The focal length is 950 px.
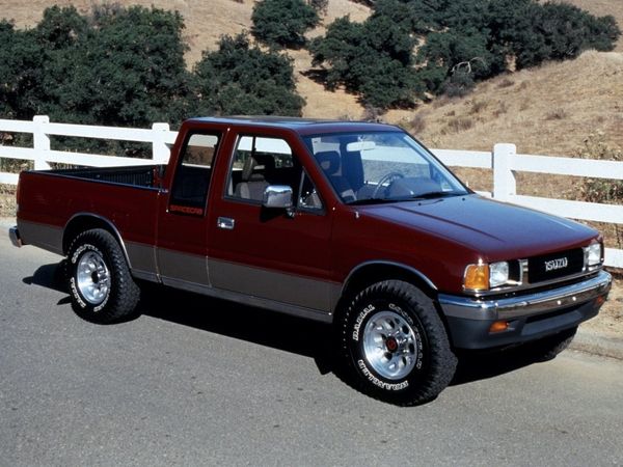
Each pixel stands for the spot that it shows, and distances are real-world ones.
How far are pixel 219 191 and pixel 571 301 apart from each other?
2642 millimetres

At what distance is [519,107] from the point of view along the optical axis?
105ft

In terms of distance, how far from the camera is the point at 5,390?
6254 mm

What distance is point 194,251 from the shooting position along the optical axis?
7.16 m

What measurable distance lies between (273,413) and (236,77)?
3954 centimetres

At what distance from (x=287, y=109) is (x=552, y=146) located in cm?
2068

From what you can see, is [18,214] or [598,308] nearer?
[598,308]

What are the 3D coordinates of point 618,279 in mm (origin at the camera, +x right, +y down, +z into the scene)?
(2973, 448, 9172)

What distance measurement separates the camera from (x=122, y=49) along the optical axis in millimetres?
35094

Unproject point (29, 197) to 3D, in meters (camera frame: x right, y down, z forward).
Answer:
(-2.56, -0.33, 8.61)

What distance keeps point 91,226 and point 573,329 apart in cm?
407

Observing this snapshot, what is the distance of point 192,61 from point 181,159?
151ft

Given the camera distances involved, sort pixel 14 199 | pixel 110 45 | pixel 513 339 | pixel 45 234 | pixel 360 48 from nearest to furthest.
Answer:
pixel 513 339, pixel 45 234, pixel 14 199, pixel 110 45, pixel 360 48

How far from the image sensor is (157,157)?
42.5ft

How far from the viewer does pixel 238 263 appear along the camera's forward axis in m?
6.86

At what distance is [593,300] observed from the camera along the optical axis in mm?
6312

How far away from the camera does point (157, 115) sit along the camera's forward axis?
113 ft

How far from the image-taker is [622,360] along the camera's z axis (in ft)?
23.3

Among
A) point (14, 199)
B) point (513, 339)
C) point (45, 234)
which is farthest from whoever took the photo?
point (14, 199)

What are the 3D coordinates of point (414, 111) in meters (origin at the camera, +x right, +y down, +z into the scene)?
(5.45, -6.43, 49.91)

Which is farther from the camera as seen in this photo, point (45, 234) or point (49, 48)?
point (49, 48)

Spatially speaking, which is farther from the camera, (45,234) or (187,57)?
(187,57)

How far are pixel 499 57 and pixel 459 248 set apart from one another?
5140 cm
